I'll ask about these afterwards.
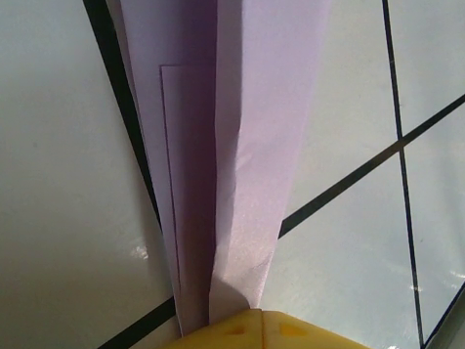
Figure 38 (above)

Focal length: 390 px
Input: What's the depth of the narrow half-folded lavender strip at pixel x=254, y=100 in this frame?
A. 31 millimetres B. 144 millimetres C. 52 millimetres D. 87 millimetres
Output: D. 87 millimetres
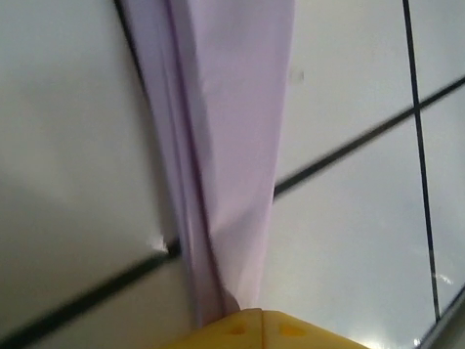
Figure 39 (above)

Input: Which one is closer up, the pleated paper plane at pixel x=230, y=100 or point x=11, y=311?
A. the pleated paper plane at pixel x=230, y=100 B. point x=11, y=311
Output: B. point x=11, y=311
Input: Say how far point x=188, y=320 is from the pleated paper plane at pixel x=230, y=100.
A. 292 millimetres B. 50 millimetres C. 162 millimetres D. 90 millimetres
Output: B. 50 millimetres
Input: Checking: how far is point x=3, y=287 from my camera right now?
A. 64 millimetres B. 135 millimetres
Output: A. 64 millimetres
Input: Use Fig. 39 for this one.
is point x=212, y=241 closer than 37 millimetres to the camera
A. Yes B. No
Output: B. No
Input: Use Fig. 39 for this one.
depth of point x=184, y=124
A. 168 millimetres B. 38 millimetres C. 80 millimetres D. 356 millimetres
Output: C. 80 millimetres
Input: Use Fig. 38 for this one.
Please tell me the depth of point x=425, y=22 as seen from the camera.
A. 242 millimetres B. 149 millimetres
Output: B. 149 millimetres
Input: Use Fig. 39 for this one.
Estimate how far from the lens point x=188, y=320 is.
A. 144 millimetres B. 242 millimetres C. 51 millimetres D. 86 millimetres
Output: D. 86 millimetres
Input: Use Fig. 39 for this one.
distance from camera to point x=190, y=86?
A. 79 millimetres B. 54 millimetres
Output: A. 79 millimetres
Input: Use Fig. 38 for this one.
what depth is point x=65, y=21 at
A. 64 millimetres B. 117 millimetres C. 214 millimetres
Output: A. 64 millimetres
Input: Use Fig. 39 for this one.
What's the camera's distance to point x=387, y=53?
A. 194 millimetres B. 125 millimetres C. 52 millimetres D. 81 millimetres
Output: B. 125 millimetres
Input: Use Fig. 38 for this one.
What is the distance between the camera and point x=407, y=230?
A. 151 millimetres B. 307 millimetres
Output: A. 151 millimetres
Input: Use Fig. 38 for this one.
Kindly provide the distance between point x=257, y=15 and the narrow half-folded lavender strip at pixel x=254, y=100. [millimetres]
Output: 18 millimetres
